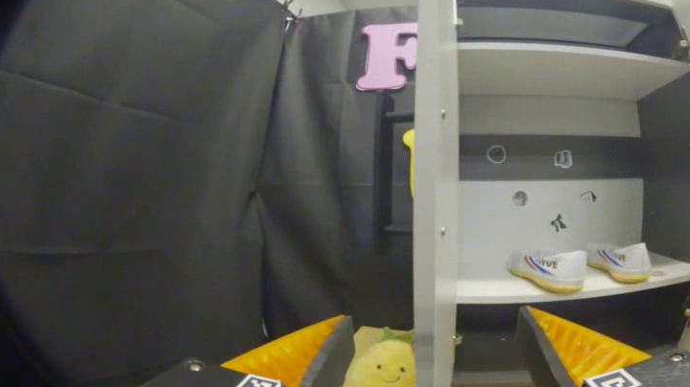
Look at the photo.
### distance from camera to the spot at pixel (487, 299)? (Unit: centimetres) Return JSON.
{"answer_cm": 45.2}

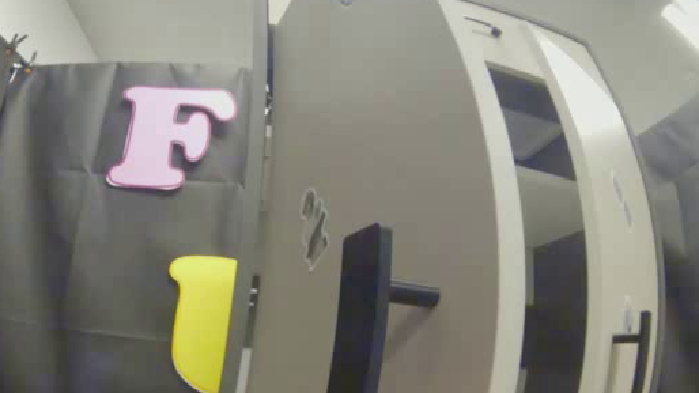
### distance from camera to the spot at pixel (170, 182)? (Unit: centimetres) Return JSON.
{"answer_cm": 97.5}

